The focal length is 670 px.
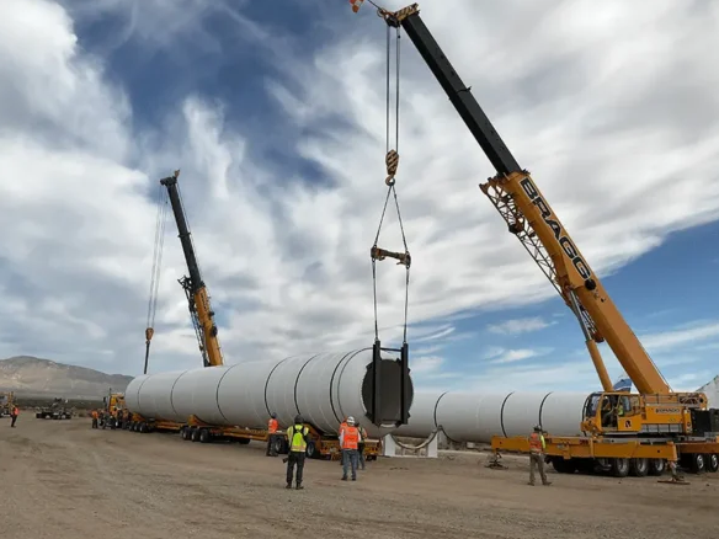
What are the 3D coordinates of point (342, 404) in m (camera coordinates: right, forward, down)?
(-0.53, 21.37, 4.31)

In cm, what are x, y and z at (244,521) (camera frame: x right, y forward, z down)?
(-177, 1031, 388)

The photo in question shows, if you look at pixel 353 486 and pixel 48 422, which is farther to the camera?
pixel 48 422

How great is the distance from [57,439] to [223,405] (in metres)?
8.79

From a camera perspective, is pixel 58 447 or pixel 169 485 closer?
pixel 169 485

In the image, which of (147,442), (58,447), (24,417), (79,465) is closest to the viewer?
(79,465)

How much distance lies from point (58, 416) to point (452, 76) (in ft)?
164

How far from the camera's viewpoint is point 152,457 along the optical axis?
75.9 ft

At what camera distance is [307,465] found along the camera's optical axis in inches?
802

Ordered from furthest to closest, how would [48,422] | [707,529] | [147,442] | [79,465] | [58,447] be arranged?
[48,422], [147,442], [58,447], [79,465], [707,529]

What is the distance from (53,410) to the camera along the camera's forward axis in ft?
193

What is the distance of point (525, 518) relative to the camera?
11.5 m

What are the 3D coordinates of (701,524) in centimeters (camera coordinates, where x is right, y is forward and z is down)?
(593, 1164, 443)

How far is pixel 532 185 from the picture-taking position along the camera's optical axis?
21949mm

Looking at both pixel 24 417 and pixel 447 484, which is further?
pixel 24 417

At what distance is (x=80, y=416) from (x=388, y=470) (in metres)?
58.2

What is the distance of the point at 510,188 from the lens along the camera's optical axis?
2201 centimetres

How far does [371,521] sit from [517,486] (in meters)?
7.36

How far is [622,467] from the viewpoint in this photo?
20333 millimetres

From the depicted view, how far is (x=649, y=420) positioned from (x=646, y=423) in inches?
5.9

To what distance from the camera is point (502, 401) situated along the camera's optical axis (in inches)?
1230

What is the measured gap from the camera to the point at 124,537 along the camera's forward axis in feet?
29.5

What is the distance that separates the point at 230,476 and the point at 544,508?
7950 millimetres
